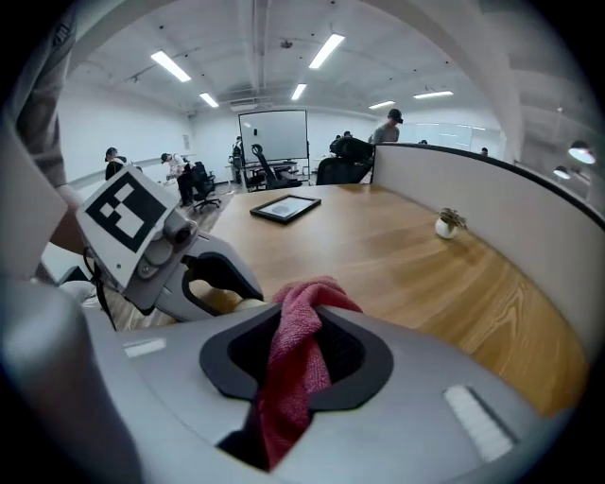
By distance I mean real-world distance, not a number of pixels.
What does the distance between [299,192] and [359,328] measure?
0.644 meters

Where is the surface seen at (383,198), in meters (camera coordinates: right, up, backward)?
(0.344, 0.159, -0.551)

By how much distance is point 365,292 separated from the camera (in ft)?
0.629

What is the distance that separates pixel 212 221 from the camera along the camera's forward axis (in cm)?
223.3

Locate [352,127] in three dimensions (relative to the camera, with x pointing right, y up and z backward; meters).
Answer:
(1.859, 4.100, -4.430)

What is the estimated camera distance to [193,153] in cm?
414.4

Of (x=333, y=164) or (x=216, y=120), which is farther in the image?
(x=216, y=120)

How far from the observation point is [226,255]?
0.168 metres

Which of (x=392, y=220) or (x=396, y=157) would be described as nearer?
(x=392, y=220)

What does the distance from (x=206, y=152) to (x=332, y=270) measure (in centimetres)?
628.0

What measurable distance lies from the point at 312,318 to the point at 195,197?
11.340ft

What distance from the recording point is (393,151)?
598 mm

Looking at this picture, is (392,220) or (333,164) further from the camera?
(333,164)

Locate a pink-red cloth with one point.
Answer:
(294, 356)

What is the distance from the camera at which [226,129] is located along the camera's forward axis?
13.139ft

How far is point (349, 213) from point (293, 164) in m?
2.721

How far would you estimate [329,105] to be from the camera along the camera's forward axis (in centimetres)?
395.4

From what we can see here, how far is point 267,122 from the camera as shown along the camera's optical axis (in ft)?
6.694
